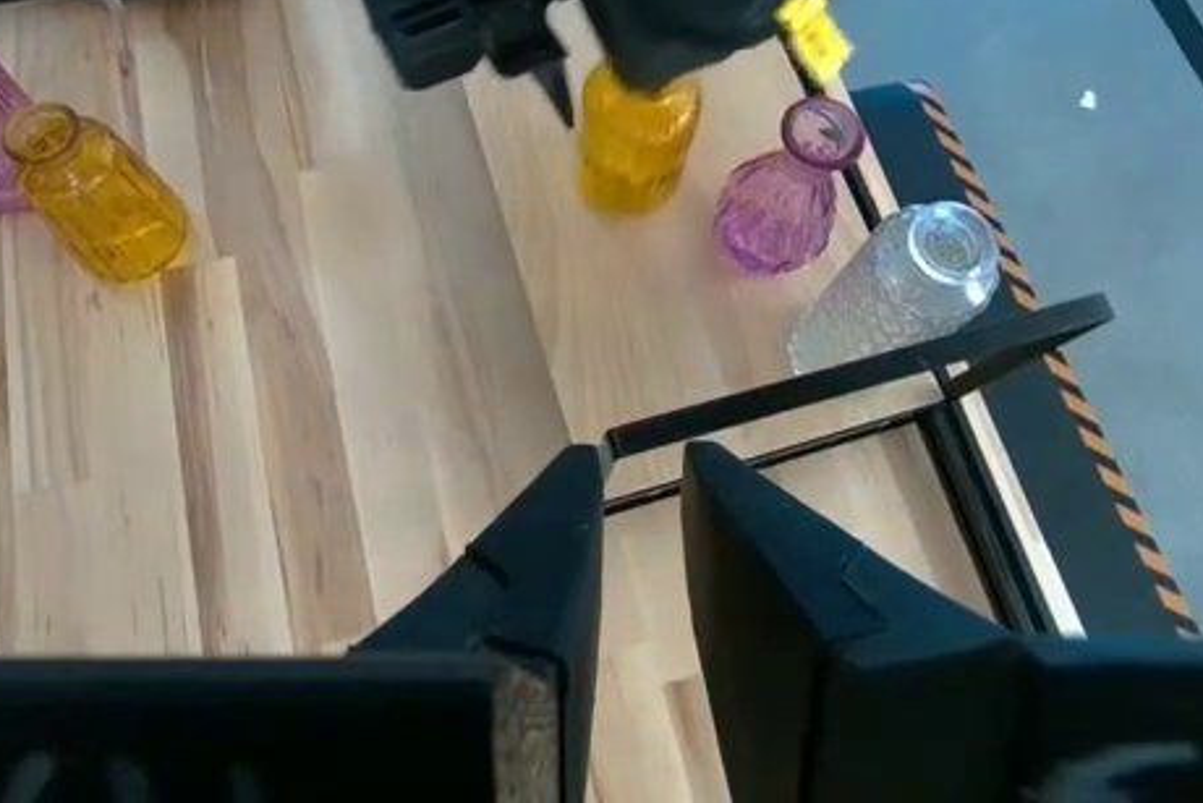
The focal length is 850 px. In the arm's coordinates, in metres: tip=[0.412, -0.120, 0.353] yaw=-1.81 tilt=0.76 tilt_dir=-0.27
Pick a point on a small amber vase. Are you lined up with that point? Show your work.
Small amber vase: pixel (113, 213)
Where the gripper would land if it went straight down: (562, 640)
Gap right in the image ≈ -0.242 m
Gap up in the image ≈ 0.206 m
Image right, in the arm's axes = (cos(yaw), sin(yaw)) = (cos(-1.81), sin(-1.81)) = (-0.237, -0.972)
Image up, in the arm's axes = (-sin(yaw), cos(yaw)) = (0.972, -0.237)
Move = gap right · image right + gap up · image up = -0.242 · (-0.237, -0.972) + 0.206 · (0.972, -0.237) = (0.258, 0.186) m
Goal = tip + move = (0.412, -0.120) + (0.258, 0.186) = (0.670, 0.066) m
Length of the move = √(0.258² + 0.186²) = 0.318 m
Lined up (within 0.02 m)? 0.318 ≥ 0.02, so no
